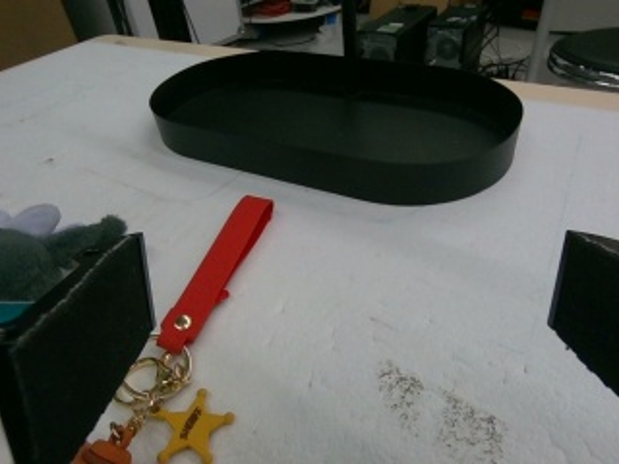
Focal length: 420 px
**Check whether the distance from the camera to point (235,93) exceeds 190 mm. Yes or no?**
yes

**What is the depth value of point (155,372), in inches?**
That's 7.1 in.

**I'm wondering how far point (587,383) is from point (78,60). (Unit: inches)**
Around 25.4 in.

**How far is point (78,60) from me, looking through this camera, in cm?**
I'd estimate 55.8 cm.

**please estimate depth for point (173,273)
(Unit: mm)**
Point (173,273) sits about 230 mm away.

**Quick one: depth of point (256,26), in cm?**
It's about 265.2 cm away.

